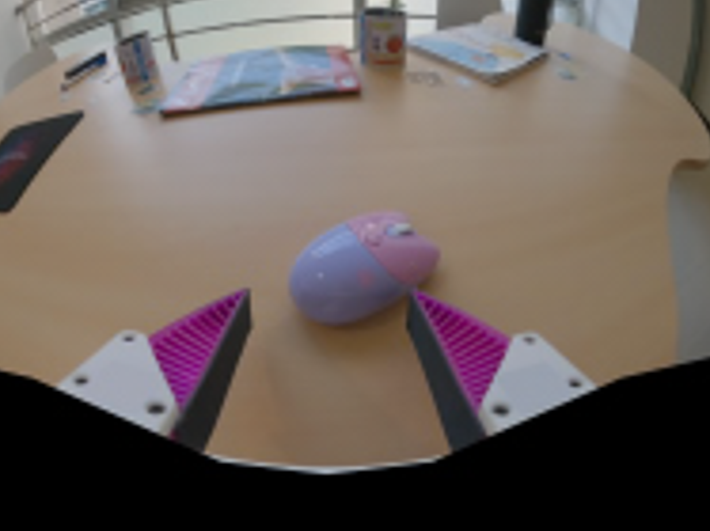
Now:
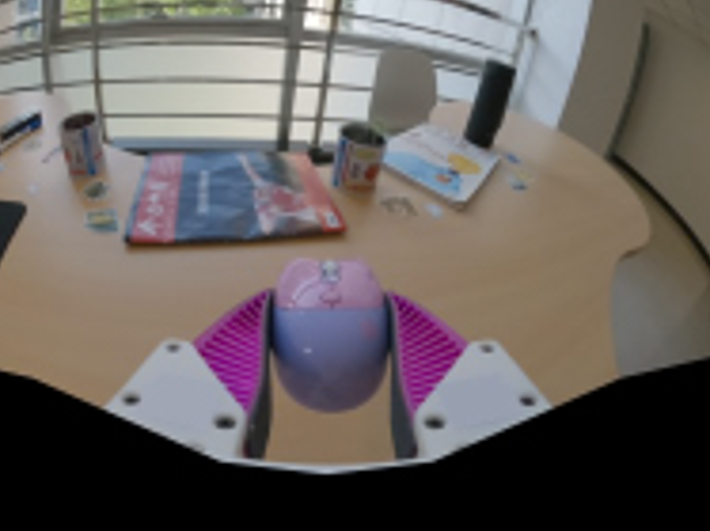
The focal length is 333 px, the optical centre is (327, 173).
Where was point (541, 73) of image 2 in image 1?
[608, 1]
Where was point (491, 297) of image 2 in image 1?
[513, 156]
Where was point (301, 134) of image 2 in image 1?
hidden
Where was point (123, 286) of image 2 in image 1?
[150, 143]
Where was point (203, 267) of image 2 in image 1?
[221, 123]
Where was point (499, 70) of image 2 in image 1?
out of view
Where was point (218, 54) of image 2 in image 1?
out of view
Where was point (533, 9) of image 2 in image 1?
out of view
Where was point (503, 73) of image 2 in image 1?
out of view
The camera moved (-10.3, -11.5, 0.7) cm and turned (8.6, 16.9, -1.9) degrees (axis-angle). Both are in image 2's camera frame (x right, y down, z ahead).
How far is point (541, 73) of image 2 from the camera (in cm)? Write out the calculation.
Match in image 1: (608, 1)
Lens distortion: too large to triangulate
Depth by eye ≈ 179.3 cm
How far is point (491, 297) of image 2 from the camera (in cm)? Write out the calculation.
Match in image 1: (513, 156)
Lens distortion: too large to triangulate
Depth by eye ≈ 35.2 cm
